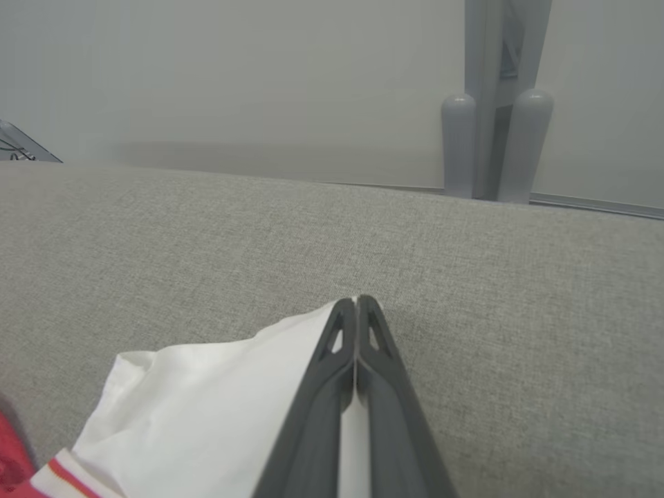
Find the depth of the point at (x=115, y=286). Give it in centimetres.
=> about 21.9 cm
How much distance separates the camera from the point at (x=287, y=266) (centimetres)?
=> about 18.4 cm
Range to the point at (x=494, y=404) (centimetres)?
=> about 11.6 cm
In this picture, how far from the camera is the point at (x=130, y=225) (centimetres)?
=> about 25.7 cm
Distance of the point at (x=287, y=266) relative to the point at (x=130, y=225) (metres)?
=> about 0.146 m
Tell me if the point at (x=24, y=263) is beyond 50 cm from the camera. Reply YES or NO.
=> NO
